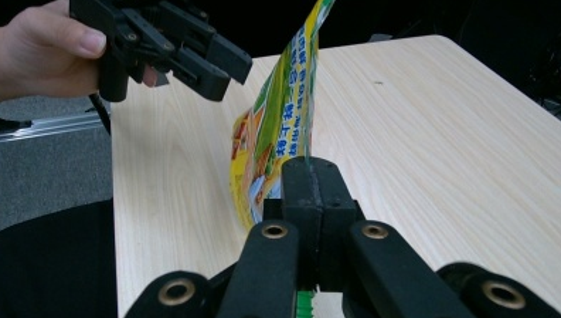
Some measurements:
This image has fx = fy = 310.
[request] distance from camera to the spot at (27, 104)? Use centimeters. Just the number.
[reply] 126.4
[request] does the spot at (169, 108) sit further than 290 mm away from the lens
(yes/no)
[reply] Yes
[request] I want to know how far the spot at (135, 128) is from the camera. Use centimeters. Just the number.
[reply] 37.6
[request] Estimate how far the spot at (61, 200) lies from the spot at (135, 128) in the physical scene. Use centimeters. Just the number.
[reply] 84.2
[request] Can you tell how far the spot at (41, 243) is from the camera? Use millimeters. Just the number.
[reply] 353
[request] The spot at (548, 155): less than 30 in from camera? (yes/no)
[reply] Yes
